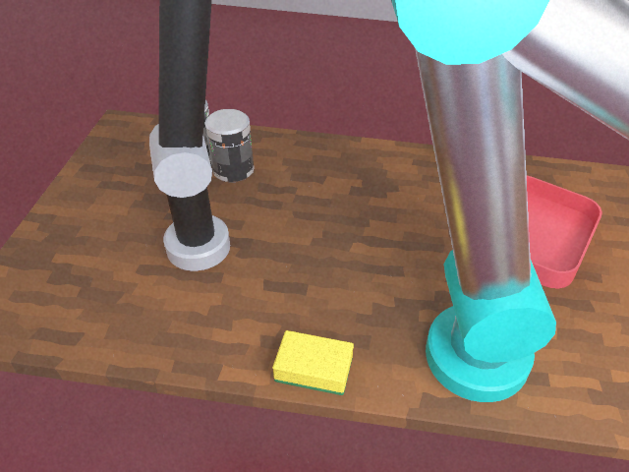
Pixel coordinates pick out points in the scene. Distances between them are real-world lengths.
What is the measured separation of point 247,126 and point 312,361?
43.7 centimetres

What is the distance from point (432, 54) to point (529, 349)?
1.373ft

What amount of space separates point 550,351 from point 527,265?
23.9 cm

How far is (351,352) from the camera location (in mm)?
776

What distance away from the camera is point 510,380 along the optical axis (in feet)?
2.431

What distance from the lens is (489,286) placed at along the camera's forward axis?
636 millimetres

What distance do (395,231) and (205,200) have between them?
31.5cm

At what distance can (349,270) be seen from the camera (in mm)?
920

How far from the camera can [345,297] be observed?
0.883 metres

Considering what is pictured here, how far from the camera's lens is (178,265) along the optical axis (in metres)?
0.918

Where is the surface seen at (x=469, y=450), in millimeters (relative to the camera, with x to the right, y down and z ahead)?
(412, 572, 1563)

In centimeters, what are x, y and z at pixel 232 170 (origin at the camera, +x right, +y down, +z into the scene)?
(-14.3, -11.4, 104.7)

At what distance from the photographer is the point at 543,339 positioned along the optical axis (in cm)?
68.1

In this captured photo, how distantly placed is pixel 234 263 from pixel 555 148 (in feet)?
6.542

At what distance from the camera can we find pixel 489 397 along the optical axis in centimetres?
74.6

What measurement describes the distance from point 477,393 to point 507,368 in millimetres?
53

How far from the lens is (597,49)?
41.8cm

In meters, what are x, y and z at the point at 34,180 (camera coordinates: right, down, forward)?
(-1.075, -0.214, 2.359)
